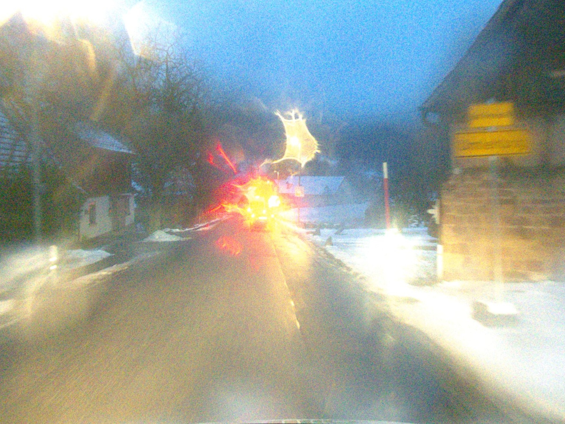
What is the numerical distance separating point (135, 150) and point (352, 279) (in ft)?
47.6

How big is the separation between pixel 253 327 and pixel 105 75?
34.0 ft

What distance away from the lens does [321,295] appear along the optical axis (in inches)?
405

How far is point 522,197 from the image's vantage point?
11.6 meters

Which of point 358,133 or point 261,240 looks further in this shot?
point 261,240

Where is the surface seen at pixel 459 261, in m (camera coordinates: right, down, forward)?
(3.90, 1.05, 12.57)

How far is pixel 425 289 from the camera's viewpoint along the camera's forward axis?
11.2 m

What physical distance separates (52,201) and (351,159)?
11460 mm

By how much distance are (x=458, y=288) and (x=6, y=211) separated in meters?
12.1

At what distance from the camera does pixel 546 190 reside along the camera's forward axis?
11.3 m

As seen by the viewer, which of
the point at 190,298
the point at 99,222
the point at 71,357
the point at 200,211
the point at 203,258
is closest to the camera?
the point at 71,357

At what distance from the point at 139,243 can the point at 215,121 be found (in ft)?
27.0

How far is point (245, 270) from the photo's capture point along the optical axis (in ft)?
47.3

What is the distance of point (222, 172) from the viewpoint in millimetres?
69669

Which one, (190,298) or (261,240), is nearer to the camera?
(190,298)

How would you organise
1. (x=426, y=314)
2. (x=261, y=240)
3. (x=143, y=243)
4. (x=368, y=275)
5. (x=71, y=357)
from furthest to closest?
(x=261, y=240), (x=143, y=243), (x=368, y=275), (x=426, y=314), (x=71, y=357)

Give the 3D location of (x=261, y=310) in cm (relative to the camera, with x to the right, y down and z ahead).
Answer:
(-33, 145, 882)

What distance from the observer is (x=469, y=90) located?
480 inches

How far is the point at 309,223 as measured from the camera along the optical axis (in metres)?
37.7

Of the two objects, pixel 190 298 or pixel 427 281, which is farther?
pixel 427 281

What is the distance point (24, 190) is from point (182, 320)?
9985 millimetres

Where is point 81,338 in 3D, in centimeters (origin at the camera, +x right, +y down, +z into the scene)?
(-255, 153, 723)

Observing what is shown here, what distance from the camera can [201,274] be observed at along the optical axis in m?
13.8
